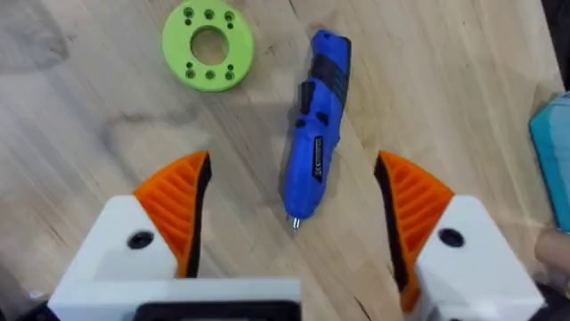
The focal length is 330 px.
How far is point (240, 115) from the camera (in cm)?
35.8
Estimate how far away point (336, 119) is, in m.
0.351
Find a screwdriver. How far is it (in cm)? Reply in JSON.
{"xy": [316, 125], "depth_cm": 34.0}
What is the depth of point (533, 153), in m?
0.479
